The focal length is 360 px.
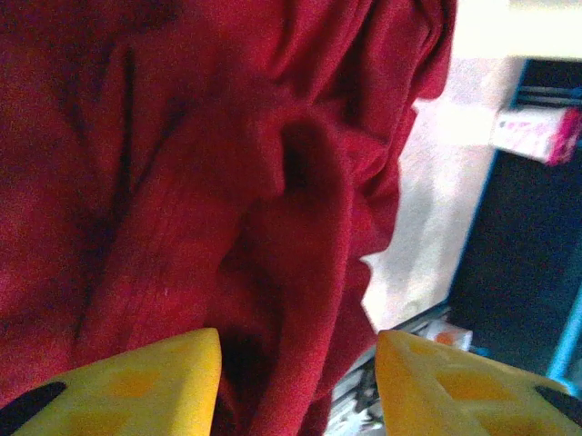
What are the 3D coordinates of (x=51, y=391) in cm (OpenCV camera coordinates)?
(-4.2, 3.1, 6.2)

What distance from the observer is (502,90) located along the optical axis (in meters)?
0.571

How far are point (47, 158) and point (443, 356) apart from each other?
0.119 meters

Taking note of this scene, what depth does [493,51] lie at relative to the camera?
47.1 centimetres

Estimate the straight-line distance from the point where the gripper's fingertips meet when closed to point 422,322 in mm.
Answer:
585

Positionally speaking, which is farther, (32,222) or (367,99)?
(367,99)

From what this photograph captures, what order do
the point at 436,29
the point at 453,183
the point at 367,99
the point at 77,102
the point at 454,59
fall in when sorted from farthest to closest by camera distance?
1. the point at 453,183
2. the point at 454,59
3. the point at 436,29
4. the point at 367,99
5. the point at 77,102

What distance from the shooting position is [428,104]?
0.352 m

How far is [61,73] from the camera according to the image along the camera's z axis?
97 mm

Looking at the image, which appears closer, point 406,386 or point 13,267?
point 406,386

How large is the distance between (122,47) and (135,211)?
0.158 feet

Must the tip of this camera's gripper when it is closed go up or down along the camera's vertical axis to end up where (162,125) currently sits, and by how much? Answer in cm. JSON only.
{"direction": "up", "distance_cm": 6.2}

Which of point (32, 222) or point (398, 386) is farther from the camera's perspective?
point (32, 222)

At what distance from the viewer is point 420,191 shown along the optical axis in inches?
15.97

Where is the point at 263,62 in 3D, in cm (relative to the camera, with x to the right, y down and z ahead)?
(-1.0, -5.8, 13.2)

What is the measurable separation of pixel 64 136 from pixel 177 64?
41mm

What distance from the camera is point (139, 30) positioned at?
3.56 inches

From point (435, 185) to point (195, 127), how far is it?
39.4cm

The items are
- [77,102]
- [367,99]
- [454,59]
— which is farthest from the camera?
[454,59]

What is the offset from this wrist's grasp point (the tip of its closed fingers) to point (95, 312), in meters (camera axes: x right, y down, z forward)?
(-0.065, -0.003, 0.022)

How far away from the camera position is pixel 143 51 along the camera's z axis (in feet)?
0.292

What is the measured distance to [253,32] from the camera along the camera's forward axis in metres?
0.125

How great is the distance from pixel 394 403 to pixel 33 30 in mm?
127

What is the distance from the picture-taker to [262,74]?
0.439 ft

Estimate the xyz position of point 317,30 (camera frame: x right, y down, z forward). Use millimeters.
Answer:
(11, -75, 141)

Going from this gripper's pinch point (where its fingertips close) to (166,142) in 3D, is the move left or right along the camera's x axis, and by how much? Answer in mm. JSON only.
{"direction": "left", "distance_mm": 39}

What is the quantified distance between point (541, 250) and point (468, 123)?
1.177 ft
